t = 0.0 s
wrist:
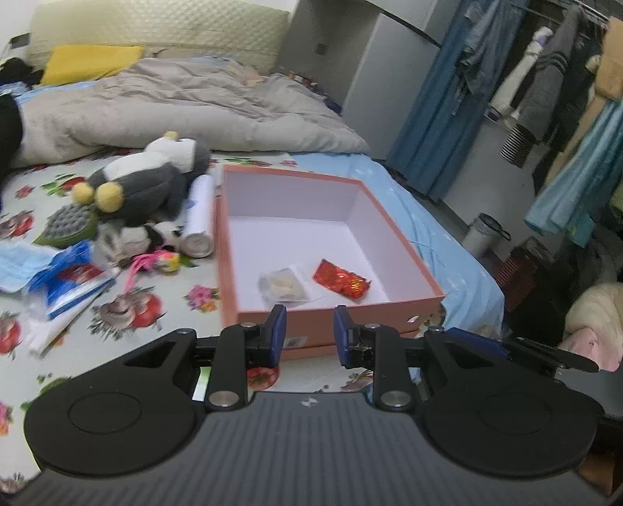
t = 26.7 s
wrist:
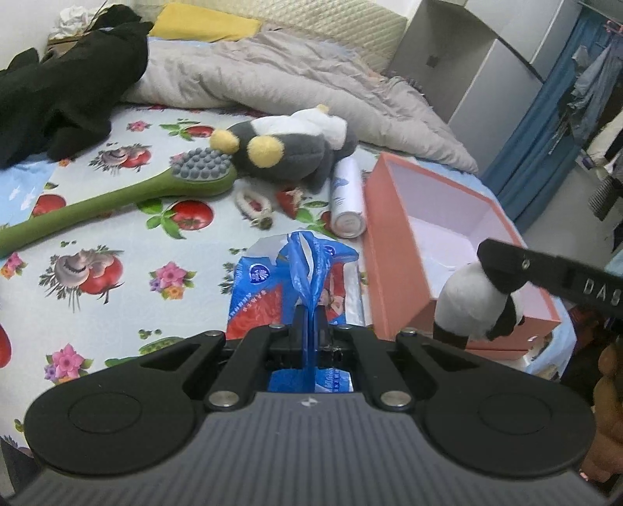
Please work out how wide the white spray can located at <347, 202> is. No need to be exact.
0.06 metres
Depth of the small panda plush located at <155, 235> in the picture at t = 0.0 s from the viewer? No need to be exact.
0.43 metres
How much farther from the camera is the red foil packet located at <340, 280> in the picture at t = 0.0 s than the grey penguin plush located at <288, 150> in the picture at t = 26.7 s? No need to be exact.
0.10 metres
